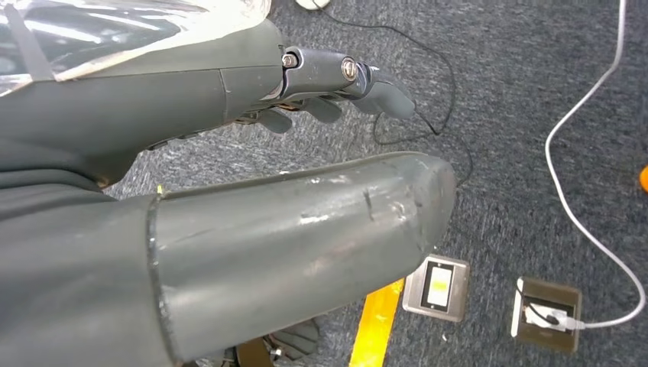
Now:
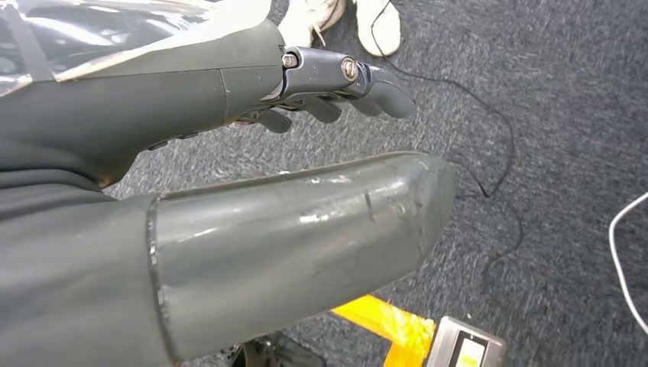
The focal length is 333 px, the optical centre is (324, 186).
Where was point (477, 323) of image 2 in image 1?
[442, 252]
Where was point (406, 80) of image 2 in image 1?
[345, 31]
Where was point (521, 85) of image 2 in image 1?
[455, 21]
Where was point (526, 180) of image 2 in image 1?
[470, 114]
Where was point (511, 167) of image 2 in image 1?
[455, 103]
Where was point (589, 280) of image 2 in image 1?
[533, 195]
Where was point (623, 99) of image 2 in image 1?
[547, 23]
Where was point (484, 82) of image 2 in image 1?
[420, 24]
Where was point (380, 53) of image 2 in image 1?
[316, 5]
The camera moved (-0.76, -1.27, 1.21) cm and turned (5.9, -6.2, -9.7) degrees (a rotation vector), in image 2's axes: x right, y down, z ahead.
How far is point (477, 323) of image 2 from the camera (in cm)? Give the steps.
Same point in image 1: (442, 252)
Lens distortion: small
Corrected for the turn = (442, 252) rotated by (-5.9, 6.2, 9.7) degrees = (471, 316)
Shift in y = 316 - 323 = -7 px, too small to triangulate
Depth: about 68.4 cm
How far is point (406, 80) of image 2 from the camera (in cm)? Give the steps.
Same point in image 1: (345, 31)
Lens distortion: small
Corrected for the turn = (345, 31) rotated by (-5.9, 6.2, 9.7) degrees = (402, 77)
Shift in x = 402 - 406 = -4 px, too small to triangulate
Depth: about 85.2 cm
